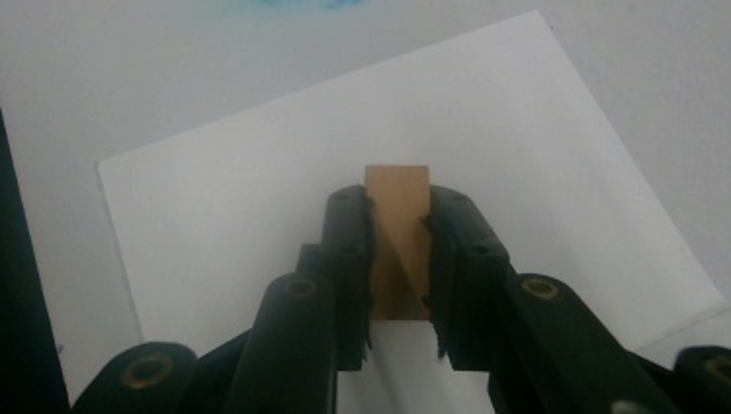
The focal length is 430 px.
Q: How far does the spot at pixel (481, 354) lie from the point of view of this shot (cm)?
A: 7.9 centimetres
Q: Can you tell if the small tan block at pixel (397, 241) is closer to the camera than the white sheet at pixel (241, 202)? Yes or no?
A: Yes
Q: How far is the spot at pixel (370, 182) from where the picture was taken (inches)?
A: 3.8 inches
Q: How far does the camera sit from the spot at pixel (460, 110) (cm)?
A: 13.0 centimetres
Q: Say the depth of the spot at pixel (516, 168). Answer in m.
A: 0.126 metres
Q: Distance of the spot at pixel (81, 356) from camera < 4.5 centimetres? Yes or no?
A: No
